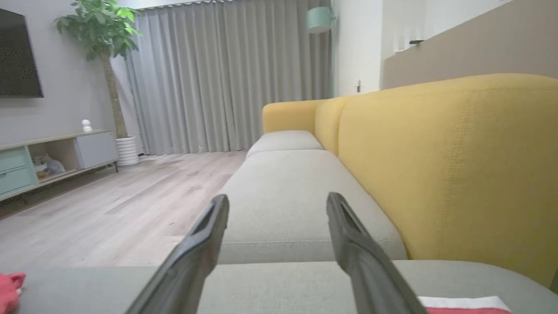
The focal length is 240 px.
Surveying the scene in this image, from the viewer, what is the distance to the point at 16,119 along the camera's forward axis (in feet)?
6.668

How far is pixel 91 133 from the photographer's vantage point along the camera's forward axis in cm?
242.9

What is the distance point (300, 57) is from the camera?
3.510 metres

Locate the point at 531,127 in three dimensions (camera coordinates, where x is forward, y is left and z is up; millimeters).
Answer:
(431, -453, 53)

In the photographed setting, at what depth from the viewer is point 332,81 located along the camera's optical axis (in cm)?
354.2

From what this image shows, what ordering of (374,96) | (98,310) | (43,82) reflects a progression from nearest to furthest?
(98,310), (374,96), (43,82)

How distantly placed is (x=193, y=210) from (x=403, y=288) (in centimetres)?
167.0

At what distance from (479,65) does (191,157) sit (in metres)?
3.234

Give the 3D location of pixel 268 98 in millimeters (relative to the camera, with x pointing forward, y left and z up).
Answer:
(3625, 148, 844)

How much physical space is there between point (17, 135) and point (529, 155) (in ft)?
10.491

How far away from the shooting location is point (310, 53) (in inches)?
137.70

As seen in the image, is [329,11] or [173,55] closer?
[329,11]

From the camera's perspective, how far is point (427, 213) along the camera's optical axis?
526mm

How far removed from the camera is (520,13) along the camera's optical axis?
0.650 m

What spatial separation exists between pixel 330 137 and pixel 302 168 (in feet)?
2.382

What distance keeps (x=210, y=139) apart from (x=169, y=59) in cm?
124.9

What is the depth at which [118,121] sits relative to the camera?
3.035 metres

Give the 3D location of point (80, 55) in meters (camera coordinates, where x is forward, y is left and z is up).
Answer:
(2.804, 2.293, 1.169)

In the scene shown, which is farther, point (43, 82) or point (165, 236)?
point (43, 82)

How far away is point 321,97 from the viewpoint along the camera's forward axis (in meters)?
3.585

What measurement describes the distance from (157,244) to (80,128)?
235.7 cm

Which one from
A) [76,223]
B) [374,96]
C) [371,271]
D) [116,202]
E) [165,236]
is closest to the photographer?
[371,271]

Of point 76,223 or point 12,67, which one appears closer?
point 76,223
